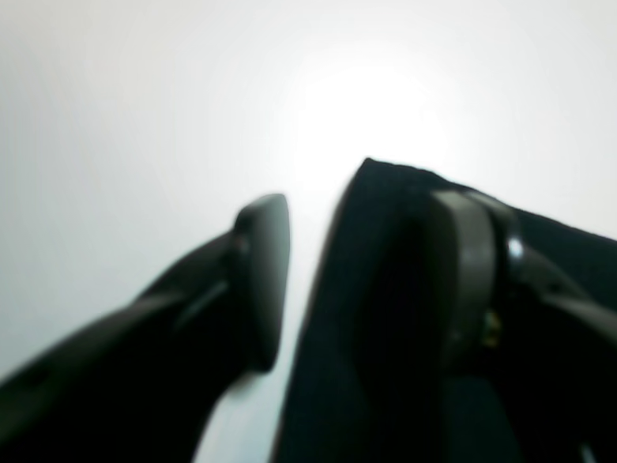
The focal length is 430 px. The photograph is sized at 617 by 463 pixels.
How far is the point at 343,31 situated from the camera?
13.9 centimetres

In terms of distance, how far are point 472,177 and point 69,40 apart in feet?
0.404

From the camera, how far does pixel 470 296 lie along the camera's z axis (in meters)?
0.083

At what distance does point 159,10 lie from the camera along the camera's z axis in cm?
13.3

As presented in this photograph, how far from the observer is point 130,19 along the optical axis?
0.131 meters

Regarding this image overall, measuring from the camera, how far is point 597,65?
0.147 meters

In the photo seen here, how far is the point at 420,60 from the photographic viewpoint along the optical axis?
0.460 feet

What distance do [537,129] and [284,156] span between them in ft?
0.286

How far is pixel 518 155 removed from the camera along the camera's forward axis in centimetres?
13.8

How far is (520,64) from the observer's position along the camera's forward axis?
5.67 inches

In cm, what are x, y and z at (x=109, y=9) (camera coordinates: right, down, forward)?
(-5.5, -6.2, 13.1)

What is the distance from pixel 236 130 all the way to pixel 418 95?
2.32 inches

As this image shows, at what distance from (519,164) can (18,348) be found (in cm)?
15.4

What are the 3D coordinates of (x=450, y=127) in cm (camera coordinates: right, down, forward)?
(4.7, -3.4, 13.8)

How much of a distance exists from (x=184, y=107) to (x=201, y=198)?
1.06 inches

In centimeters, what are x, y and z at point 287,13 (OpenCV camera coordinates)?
(-0.6, -6.8, 13.8)

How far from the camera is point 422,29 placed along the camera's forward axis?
0.142 metres

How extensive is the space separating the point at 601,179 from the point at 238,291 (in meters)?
0.131
